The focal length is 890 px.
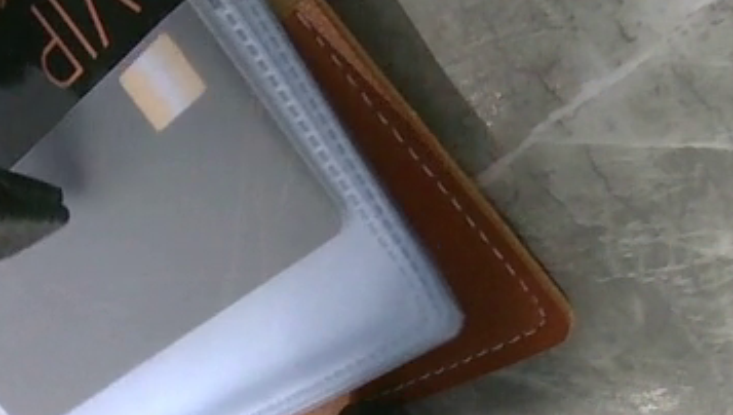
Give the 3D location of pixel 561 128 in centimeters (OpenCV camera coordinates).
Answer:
(2.5, -1.0, 11.4)

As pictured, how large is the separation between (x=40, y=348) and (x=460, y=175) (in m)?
0.080

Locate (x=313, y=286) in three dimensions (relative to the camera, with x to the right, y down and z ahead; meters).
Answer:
(-0.007, 0.011, 0.126)

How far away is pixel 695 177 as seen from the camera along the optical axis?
0.360 feet

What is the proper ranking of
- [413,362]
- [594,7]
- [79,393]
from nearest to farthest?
[594,7]
[413,362]
[79,393]

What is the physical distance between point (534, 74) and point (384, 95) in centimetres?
1.9

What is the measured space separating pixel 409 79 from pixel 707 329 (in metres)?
0.053

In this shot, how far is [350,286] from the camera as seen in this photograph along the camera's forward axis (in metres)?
0.124

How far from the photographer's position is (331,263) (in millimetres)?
123

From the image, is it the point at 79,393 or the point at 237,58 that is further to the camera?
the point at 79,393

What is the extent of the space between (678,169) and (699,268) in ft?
0.047

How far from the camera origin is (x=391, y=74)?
0.393 feet

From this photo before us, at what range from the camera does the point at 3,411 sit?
159 mm

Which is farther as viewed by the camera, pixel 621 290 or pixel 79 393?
pixel 79 393

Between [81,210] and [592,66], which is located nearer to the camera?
[592,66]

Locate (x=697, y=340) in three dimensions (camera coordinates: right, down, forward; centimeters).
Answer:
(4.6, 1.8, 12.0)

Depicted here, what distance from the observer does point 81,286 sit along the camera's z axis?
14.2cm

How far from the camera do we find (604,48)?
4.23 inches

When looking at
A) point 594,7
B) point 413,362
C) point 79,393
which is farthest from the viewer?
point 79,393

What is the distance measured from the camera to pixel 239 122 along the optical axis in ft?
0.390

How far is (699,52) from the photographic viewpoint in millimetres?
103

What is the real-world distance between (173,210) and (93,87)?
0.019 m

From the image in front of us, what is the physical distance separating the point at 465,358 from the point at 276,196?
0.118 ft
